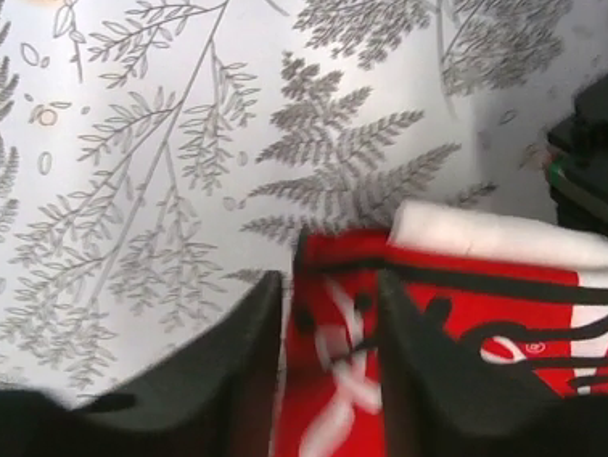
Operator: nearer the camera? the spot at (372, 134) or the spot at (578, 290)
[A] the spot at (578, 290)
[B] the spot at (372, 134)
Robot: [A] the spot at (578, 290)
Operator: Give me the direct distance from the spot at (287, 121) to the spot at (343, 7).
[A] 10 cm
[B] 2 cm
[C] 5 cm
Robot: [C] 5 cm
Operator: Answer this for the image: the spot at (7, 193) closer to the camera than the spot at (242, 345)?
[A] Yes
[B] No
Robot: [B] No
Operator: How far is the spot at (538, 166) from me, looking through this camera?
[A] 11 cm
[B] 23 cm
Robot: [B] 23 cm
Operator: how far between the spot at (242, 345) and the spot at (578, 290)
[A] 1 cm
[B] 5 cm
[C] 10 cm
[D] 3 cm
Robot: [C] 10 cm
